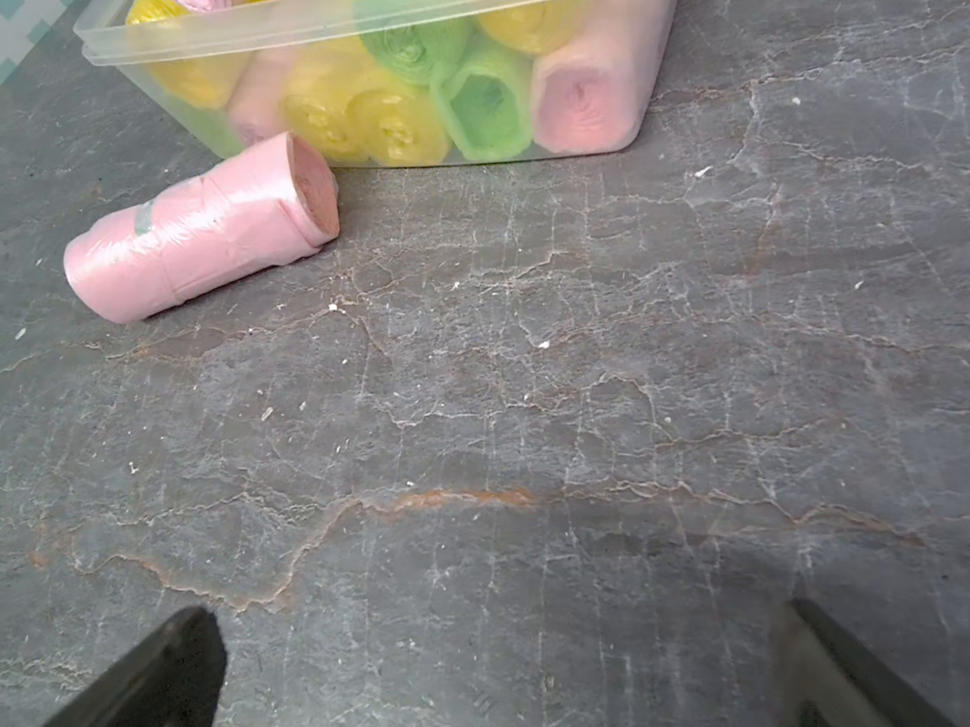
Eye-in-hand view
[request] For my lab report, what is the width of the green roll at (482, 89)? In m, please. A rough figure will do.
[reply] 0.04 meters
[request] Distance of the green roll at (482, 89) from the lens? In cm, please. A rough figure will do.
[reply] 24 centimeters
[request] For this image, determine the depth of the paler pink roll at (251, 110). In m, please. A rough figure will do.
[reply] 0.30 meters
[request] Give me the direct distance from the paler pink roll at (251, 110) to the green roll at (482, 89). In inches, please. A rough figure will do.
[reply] 5 inches
